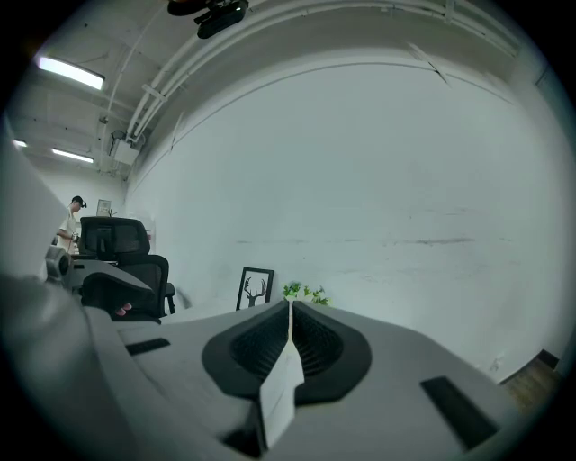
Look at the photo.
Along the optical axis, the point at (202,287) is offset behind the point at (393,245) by 0.336 metres.
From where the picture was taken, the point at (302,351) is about 0.084 metres away.
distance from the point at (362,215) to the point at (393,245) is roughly 0.149 metres
